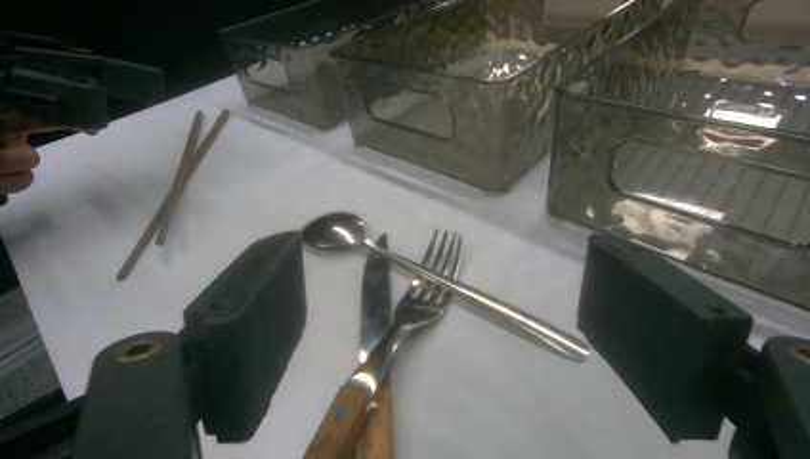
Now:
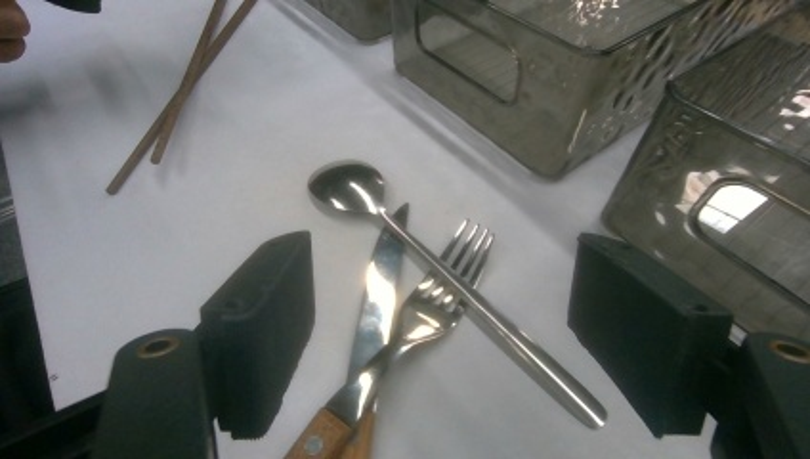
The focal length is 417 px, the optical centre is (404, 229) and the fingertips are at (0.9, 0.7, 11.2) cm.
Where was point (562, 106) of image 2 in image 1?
[490, 129]
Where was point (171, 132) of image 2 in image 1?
[169, 222]
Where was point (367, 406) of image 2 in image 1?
[382, 380]
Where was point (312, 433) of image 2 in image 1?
[338, 403]
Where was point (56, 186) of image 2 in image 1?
[66, 285]
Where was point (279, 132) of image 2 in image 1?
[265, 205]
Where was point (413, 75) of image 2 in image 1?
[371, 143]
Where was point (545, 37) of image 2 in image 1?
[462, 79]
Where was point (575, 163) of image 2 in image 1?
[516, 176]
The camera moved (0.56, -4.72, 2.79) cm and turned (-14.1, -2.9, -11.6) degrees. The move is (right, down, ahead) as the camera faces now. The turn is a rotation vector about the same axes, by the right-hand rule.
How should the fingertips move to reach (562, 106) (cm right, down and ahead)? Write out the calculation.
In image 1: (490, 129)
Lens distortion: small
Corrected for the turn = (490, 129) rotated by (14.1, 2.9, 11.6) degrees = (553, 34)
Disparity in y = 34 - 106 = -72 px
Pixels from centre = 34 - 229 = -195 px
Depth = (focal length * move down - pixels from centre * move ahead) / disparity = (417 * (-4.72) - (-195) * 2.79) / (-72) = (-1968.24 - (-544.05)) / (-72) = -1424.19 / (-72) = 19.8 cm
Right of the camera = (x - centre x) * depth / focal length = (562 - 404) * 19.8 / 417 = 7.5 cm
Down from the camera = (y - centre y) * depth / focal length = (106 - 229) * 19.8 / 417 = -5.8 cm
From the fingertips = (right, down, depth) - fingertips = (7.5, -5.8, 19.8) - (0.9, 0.7, 11.2) = (6.6, -6.5, 8.6) cm
If I closed now, would that point be between the fingertips? no
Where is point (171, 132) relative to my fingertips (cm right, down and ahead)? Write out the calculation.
In image 1: (169, 222)
Lens distortion: small
Corrected for the turn = (169, 222) rotated by (14.1, 2.9, 11.6) degrees = (202, 72)
Disparity in y = 72 - 132 = -60 px
Pixels from centre = 72 - 229 = -157 px
Depth = (focal length * move down - pixels from centre * move ahead) / disparity = (417 * (-4.72) - (-157) * 2.79) / (-60) = (-1968.24 - (-438.03)) / (-60) = -1530.21 / (-60) = 25.5 cm
Right of the camera: about -14.4 cm
Down from the camera: about -6.0 cm
From the fingertips = (right, down, depth) - fingertips = (-14.4, -6.0, 25.5) - (0.9, 0.7, 11.2) = (-15.3, -6.7, 14.3) cm
If I closed now, would that point be between the fingertips? no
